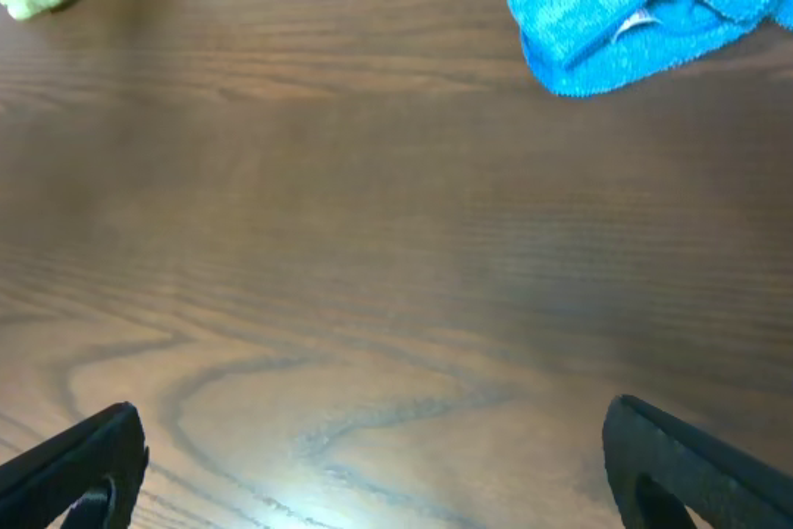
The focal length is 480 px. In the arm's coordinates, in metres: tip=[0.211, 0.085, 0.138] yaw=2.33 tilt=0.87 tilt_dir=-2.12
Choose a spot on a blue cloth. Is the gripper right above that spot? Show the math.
Blue cloth: at (598, 43)
Going straight down, the gripper lands at: (457, 453)
Gap right in the image ≈ 0.094 m
Gap up in the image ≈ 0.207 m
Image right, in the arm's axes = (cos(yaw), sin(yaw)) = (cos(2.33), sin(2.33)) = (-0.688, 0.725)
Image up, in the arm's axes = (-sin(yaw), cos(yaw)) = (-0.725, -0.688)
Move = gap right × image right + gap up × image up = 0.094 × (-0.688, 0.725) + 0.207 × (-0.725, -0.688) = (-0.215, -0.074) m
New position = tip + move = (0.211, 0.085) + (-0.215, -0.074) = (-0.004, 0.011) m
Length of the move = √((-0.215)² + (-0.074)²) = 0.227 m
Lined up (within 0.02 m)? 0.227 ≥ 0.02, so no
